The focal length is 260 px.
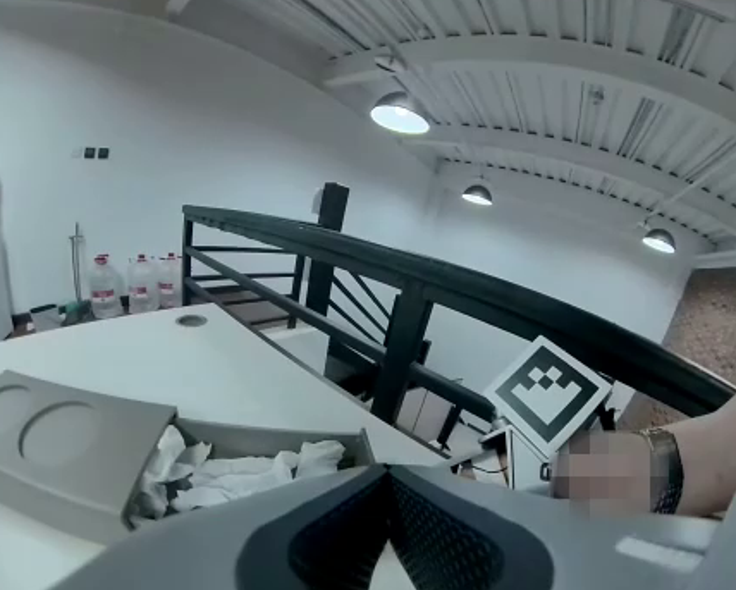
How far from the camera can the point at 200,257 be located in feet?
3.903

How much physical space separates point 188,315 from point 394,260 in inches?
17.90

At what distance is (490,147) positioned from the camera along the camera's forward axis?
10.997 ft

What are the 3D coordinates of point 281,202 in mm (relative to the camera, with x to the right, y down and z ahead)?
(-992, -1078, 2930)

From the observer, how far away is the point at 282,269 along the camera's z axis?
307.9cm

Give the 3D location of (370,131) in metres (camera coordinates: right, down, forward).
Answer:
(0.010, -2.395, 3.599)

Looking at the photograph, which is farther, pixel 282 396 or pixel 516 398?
pixel 282 396

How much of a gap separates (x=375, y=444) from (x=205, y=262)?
3.915ft

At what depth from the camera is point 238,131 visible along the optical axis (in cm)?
230.2

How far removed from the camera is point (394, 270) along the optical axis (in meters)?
0.499

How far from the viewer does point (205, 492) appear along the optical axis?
0.174 meters

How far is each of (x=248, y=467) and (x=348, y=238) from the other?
46.7cm

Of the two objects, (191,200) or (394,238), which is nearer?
(191,200)

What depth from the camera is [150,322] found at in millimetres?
452

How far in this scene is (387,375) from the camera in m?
0.526

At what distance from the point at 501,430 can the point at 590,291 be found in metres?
5.569

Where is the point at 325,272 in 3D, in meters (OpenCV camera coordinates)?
(-0.346, -0.187, 2.156)

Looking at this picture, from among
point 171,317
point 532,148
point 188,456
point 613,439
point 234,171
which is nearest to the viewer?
point 613,439

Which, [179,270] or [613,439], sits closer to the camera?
[613,439]

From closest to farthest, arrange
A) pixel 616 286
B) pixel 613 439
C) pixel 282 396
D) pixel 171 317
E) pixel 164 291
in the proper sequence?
pixel 613 439, pixel 282 396, pixel 171 317, pixel 164 291, pixel 616 286

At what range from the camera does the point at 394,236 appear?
4870mm

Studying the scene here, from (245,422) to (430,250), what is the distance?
18.975ft

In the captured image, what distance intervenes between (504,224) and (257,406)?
555.3 cm
